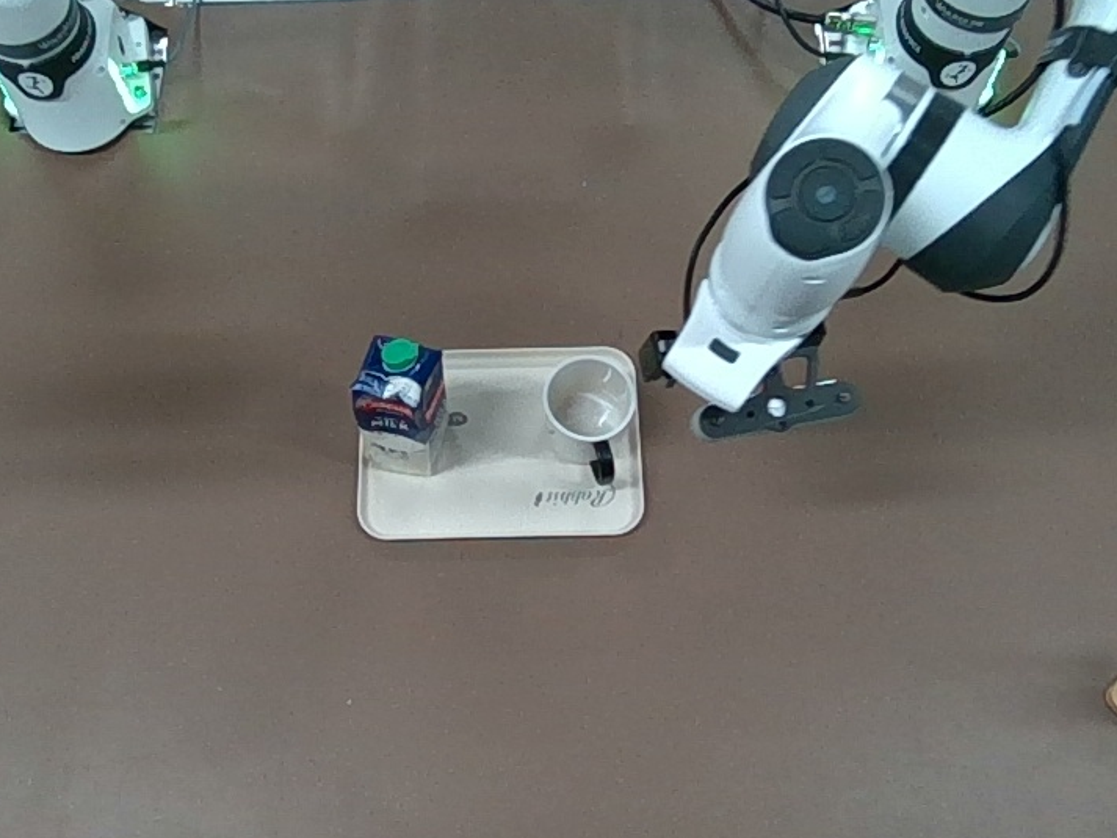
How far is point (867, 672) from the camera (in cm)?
104.3
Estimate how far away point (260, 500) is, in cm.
112.2
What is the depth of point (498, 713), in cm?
103.7
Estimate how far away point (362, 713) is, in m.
1.04
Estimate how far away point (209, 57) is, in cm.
133.3
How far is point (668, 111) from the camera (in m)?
1.29
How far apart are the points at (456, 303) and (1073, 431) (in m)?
0.70
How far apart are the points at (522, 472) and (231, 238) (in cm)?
45.8
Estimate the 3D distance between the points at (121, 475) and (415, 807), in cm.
48.3
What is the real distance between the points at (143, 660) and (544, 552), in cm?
43.0
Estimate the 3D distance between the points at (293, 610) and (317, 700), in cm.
9.9
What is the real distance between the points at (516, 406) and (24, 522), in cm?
54.9
